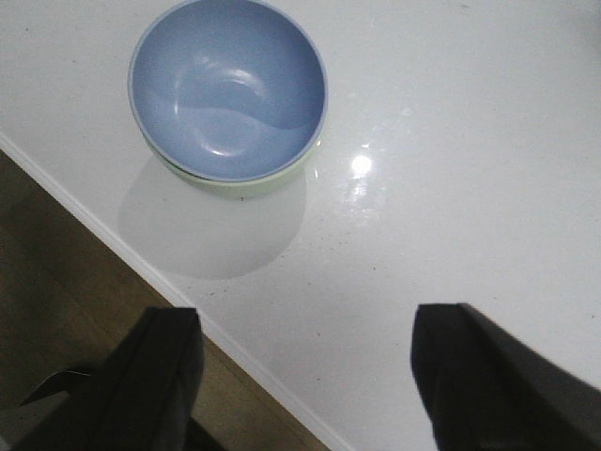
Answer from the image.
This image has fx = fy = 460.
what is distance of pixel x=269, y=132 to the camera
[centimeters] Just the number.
36.8

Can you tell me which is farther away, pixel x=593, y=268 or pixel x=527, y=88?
pixel x=527, y=88

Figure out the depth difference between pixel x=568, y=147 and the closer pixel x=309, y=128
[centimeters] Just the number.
5.7

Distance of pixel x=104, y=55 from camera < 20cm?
No

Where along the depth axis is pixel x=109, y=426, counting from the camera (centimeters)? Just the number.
7.5

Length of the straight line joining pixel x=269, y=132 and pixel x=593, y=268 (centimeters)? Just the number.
26.6

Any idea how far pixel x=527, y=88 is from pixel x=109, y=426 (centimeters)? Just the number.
44.8

